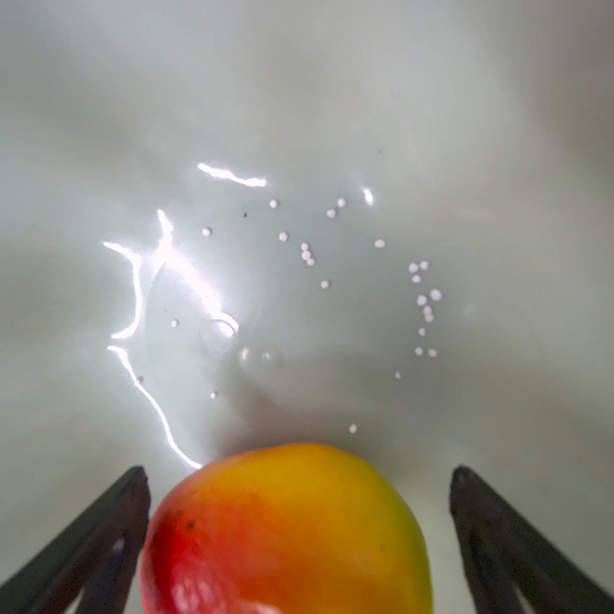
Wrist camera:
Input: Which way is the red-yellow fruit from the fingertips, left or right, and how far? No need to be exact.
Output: Left: 1 mm
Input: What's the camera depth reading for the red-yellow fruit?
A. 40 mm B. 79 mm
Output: B
